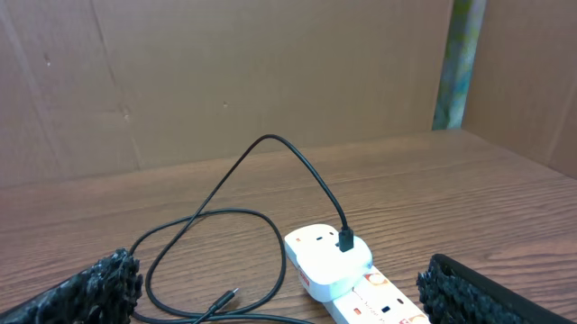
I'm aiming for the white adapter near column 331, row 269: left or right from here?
Easy: right.

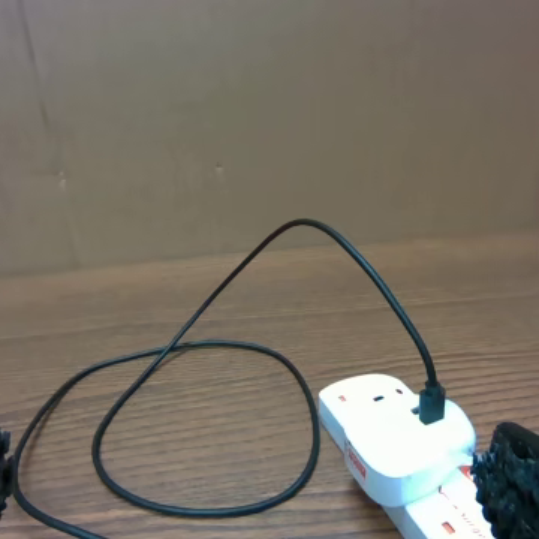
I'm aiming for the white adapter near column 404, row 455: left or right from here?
Easy: right.

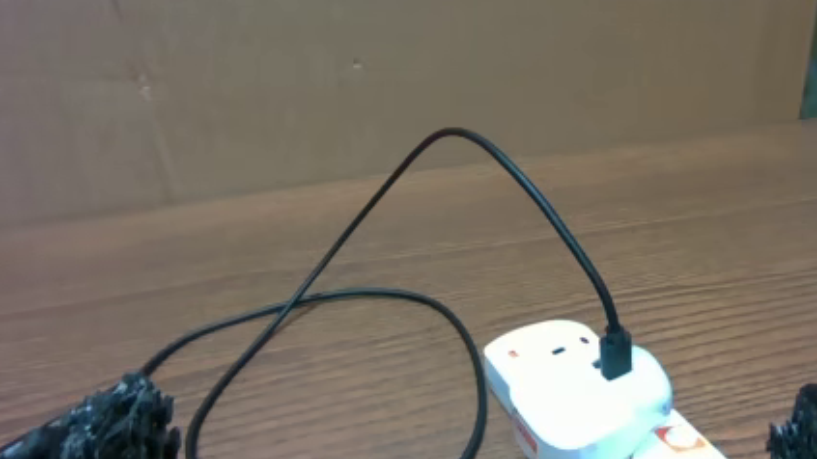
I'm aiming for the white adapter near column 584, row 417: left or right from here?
Easy: right.

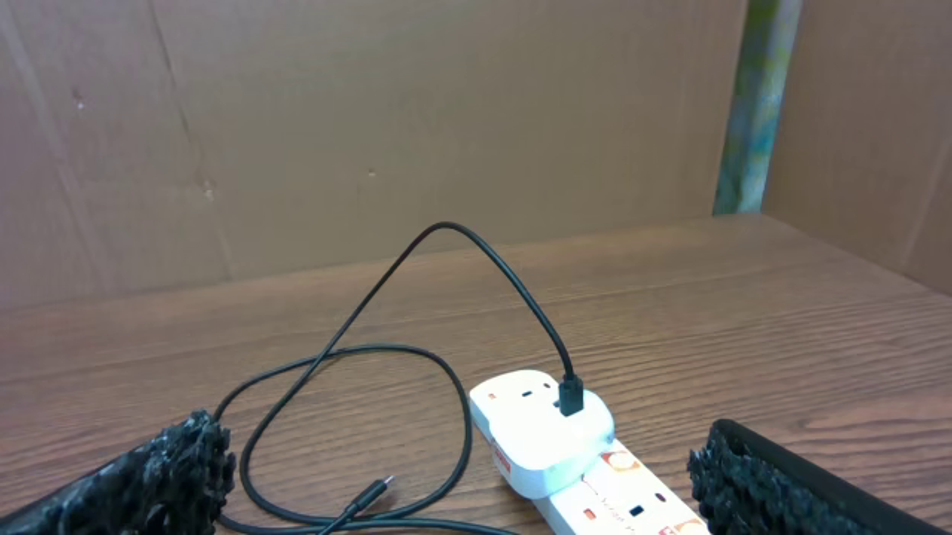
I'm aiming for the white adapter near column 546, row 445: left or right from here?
Easy: right.

